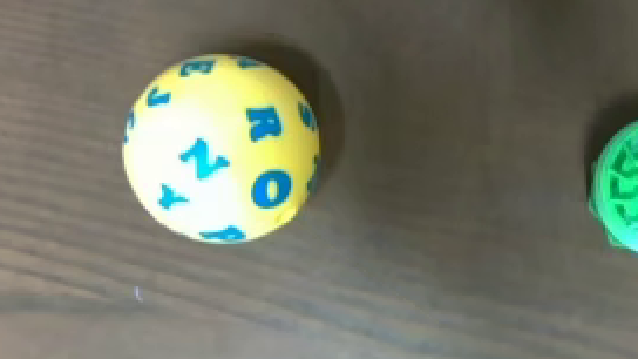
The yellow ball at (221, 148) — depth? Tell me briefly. I'd say 0.247 meters.
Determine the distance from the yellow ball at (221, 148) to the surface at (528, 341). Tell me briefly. About 0.137 meters.
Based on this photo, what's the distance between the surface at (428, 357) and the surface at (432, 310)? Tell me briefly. 0.018 meters
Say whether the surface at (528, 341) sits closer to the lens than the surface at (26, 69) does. Yes.
